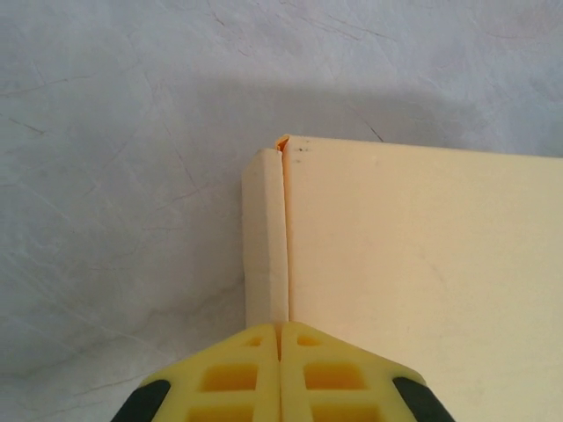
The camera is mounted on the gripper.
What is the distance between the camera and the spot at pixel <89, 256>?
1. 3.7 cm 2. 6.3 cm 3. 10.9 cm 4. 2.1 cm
3. 10.9 cm

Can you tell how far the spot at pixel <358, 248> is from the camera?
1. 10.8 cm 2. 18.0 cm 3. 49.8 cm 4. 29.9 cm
1. 10.8 cm

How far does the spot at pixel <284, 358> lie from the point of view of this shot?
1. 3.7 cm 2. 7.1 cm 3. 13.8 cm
2. 7.1 cm

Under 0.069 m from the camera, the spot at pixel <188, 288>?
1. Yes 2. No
2. No

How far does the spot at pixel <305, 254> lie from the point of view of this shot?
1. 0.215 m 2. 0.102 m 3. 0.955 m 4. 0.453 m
2. 0.102 m

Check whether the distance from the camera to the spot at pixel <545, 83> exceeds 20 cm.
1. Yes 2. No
1. Yes

